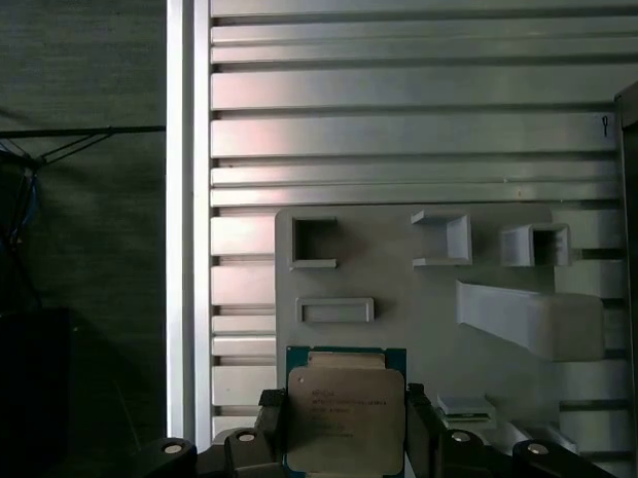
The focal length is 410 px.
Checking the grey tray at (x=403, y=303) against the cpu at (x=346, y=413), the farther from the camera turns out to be the grey tray.
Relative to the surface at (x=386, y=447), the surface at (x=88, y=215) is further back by 1061 mm.
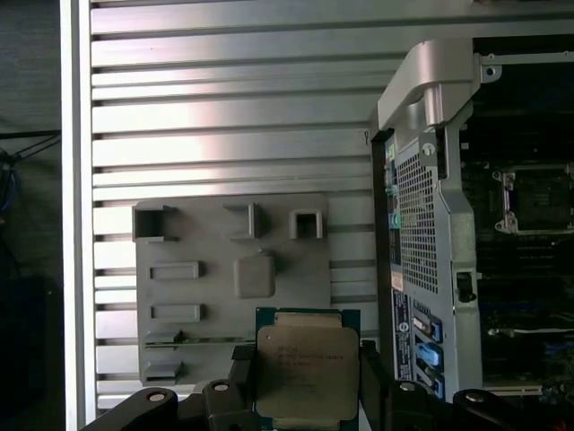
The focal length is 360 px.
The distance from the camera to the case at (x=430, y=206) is 265 mm.
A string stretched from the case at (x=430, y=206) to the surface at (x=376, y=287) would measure 164 mm.
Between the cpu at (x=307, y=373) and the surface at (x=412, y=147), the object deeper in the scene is the surface at (x=412, y=147).
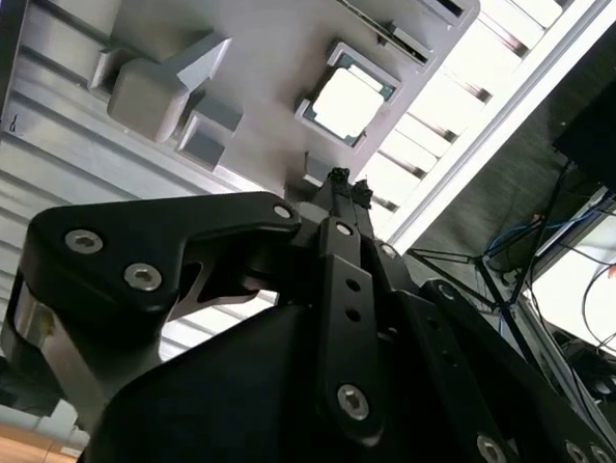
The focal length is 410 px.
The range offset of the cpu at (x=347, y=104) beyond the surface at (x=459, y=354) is 220 mm.
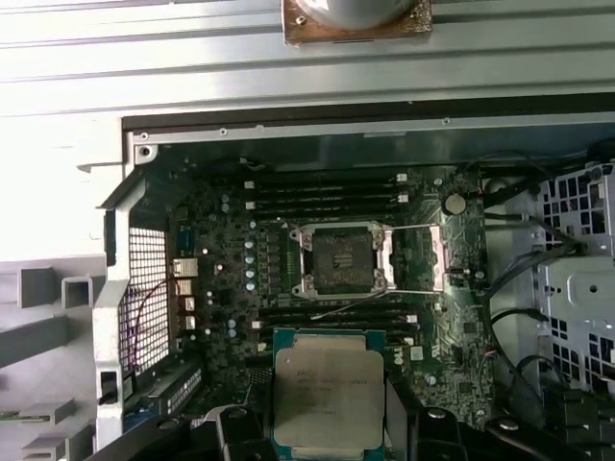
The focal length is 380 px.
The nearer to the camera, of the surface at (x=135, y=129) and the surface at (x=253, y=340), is the surface at (x=135, y=129).
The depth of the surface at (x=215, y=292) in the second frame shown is 399 mm.
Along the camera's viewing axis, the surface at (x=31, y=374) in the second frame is 1194 mm out.
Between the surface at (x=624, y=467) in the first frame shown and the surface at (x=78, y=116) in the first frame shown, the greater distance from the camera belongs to the surface at (x=78, y=116) in the first frame shown.
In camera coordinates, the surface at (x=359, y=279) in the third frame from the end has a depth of 405 mm.
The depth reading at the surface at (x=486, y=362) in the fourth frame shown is 373 mm.
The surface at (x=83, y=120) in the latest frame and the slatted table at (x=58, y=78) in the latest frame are 56 mm apart.
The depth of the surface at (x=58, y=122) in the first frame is 1240 mm.
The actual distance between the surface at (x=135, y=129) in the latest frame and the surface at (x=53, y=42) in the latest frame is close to 292 mm.
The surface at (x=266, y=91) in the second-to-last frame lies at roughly 318 mm from the camera.
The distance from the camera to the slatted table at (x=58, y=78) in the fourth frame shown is 417 mm.
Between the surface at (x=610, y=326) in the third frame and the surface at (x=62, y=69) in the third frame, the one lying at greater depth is the surface at (x=610, y=326) in the third frame.
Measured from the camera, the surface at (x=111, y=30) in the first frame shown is 1250 mm away.
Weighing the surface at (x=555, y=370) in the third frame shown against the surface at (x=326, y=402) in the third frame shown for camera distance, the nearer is the surface at (x=326, y=402) in the third frame shown.
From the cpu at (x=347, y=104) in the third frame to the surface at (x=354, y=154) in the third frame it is 48 mm.
